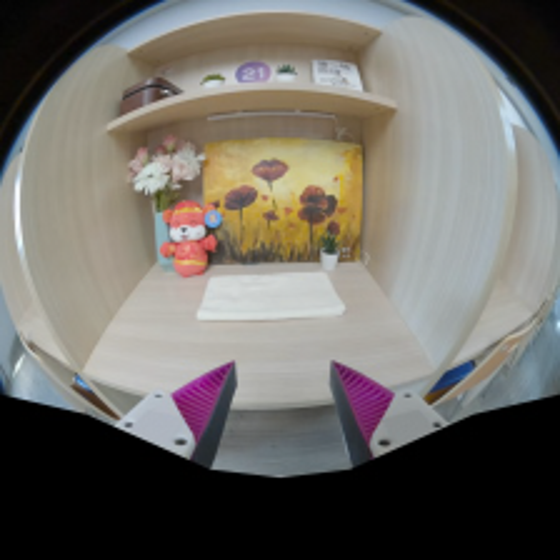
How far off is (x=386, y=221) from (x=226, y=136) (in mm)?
542

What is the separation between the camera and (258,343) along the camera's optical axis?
41.0cm

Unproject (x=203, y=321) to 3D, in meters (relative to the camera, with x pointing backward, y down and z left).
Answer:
(-0.462, 0.094, 0.171)

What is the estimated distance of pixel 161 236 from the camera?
58.9 centimetres

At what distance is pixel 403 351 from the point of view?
37.3 cm

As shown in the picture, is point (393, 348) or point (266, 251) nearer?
point (393, 348)

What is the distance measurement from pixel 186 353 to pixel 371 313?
0.41 metres

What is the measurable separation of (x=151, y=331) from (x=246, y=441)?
74.2cm

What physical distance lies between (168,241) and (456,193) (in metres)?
0.72

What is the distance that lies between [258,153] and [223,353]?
54.2 cm

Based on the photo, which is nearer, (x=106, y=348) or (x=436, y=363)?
(x=436, y=363)

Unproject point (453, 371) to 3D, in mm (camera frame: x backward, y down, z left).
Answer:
(-503, 311, -585)

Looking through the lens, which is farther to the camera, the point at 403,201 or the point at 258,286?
the point at 258,286

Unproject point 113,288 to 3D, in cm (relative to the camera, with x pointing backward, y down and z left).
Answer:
(-46.4, 2.6, 45.2)

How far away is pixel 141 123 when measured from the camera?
38.4 centimetres

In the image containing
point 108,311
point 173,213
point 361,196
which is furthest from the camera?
point 361,196

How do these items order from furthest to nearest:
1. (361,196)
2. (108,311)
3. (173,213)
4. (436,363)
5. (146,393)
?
1. (361,196)
2. (173,213)
3. (108,311)
4. (436,363)
5. (146,393)

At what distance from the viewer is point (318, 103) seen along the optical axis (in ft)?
1.39

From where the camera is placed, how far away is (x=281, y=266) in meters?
0.68

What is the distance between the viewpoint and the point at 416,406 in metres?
0.08

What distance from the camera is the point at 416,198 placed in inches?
14.61

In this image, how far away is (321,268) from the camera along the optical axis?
662mm

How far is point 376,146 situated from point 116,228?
30.22 inches
